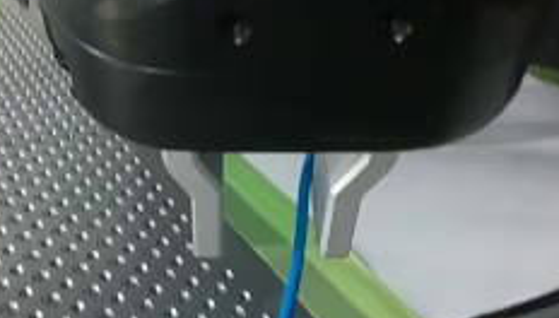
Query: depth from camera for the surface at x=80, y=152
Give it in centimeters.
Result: The camera is 48.5 cm from the surface at x=80, y=152.
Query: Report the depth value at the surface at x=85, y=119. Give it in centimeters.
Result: I'd say 53.8 cm.
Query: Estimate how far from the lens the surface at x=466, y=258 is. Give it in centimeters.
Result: 42.3 cm.
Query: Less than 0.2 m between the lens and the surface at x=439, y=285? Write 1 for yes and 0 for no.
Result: 0
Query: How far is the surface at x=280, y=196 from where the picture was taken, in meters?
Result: Close to 0.462 m.
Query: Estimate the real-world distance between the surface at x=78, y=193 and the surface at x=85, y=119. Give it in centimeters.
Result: Roughly 11.2 cm.
